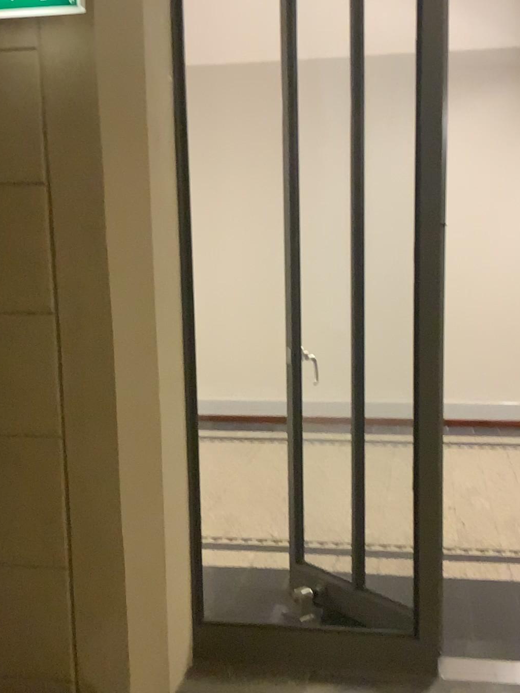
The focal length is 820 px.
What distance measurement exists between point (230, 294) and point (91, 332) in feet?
1.88

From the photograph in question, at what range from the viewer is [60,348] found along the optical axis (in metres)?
2.57

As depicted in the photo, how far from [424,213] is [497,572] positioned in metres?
1.89

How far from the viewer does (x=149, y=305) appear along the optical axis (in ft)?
8.56

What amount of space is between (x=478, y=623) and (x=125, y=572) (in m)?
1.44

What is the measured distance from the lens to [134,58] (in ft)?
8.25

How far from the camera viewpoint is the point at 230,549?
403cm

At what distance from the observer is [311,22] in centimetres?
377

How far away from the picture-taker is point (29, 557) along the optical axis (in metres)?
2.68

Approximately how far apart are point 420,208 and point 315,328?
99cm

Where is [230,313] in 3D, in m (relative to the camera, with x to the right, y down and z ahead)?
(-0.10, -0.12, 2.92)

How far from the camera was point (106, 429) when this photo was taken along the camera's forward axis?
258 cm

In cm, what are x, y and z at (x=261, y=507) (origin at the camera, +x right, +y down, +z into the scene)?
(1, 83, 426)

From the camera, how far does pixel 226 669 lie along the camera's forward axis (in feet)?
9.48

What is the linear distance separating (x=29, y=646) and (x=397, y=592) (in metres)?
1.47

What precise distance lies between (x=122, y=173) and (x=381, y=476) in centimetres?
222

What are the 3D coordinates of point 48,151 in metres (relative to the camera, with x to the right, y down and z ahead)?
(-0.63, -0.59, 2.50)

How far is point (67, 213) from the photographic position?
98.8 inches
